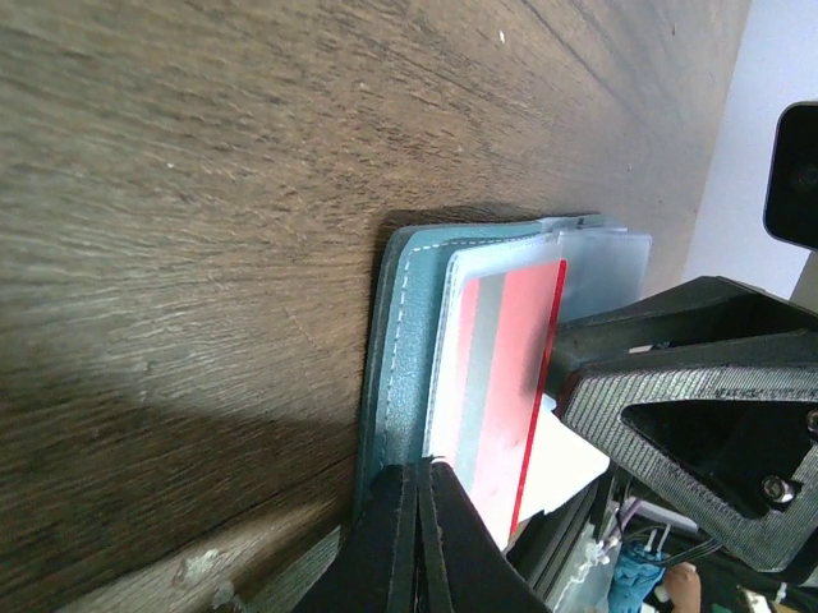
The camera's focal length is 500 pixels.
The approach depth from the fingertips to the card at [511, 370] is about 3.2 centimetres.
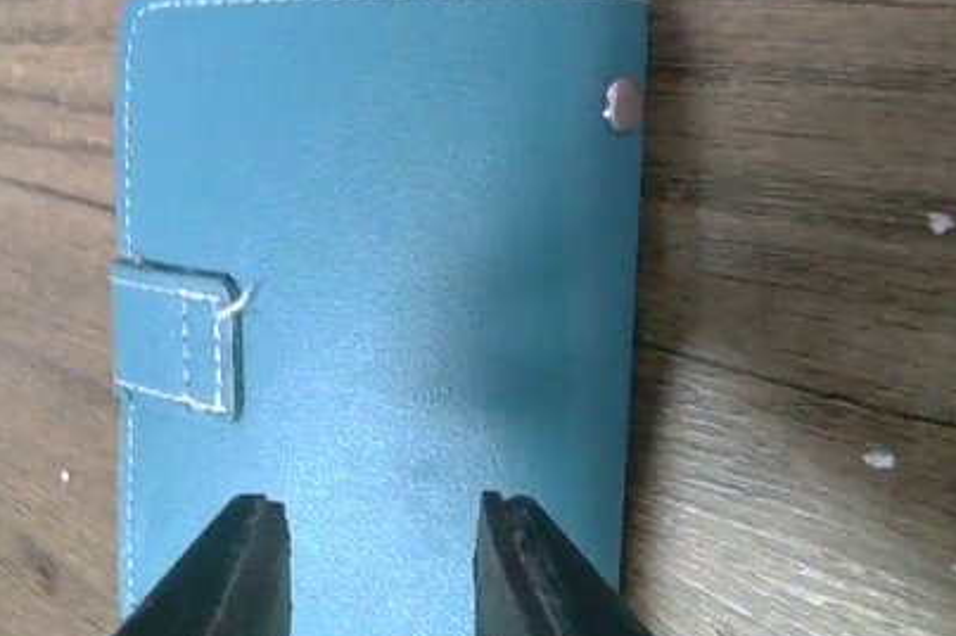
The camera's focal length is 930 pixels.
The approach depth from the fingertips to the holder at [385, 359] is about 2.7 centimetres.
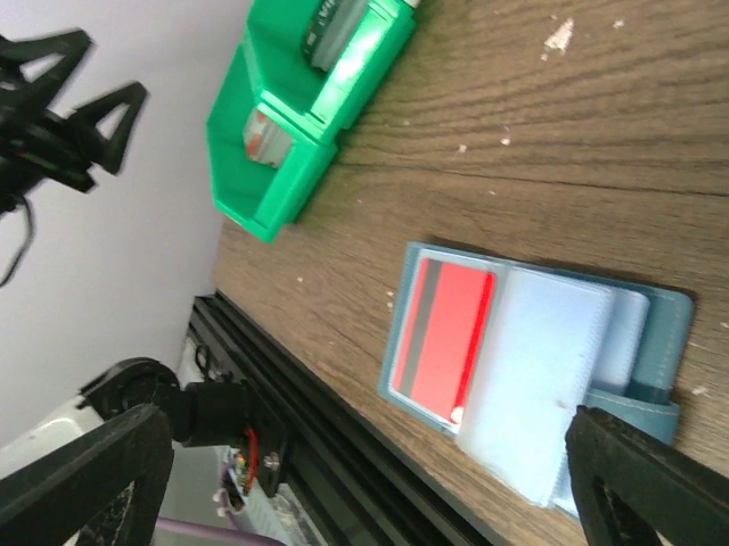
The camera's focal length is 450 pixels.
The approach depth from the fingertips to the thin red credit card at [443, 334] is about 14.6 centimetres.
